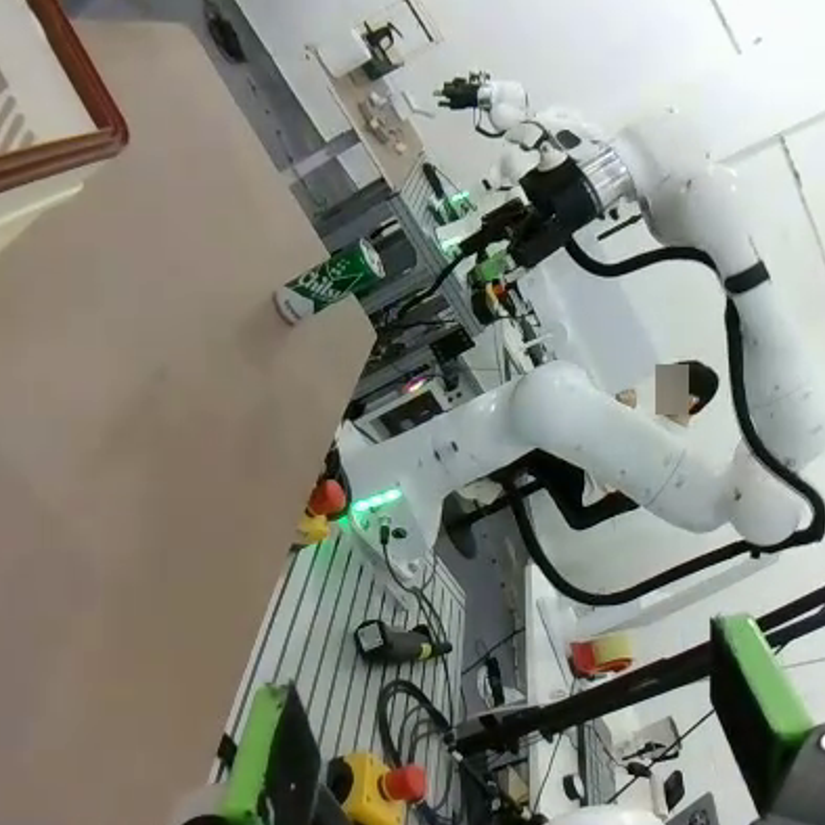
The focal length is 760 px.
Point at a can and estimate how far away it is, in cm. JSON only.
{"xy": [354, 266], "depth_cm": 86.5}
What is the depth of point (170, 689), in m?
0.47
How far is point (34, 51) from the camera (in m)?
0.30
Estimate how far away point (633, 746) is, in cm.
154.5
